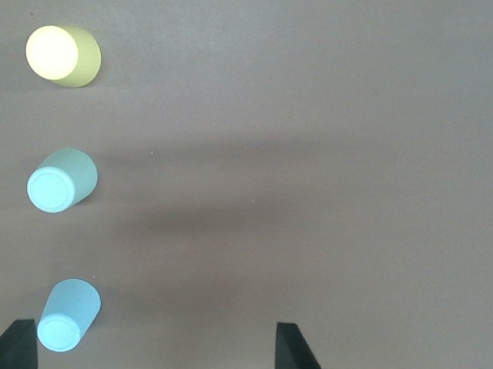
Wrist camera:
Prompt: narrower than 0.05m, the blue cup? Return a boolean.
Response: false

Prompt: Guess the length of the blue cup.
Response: 0.102m

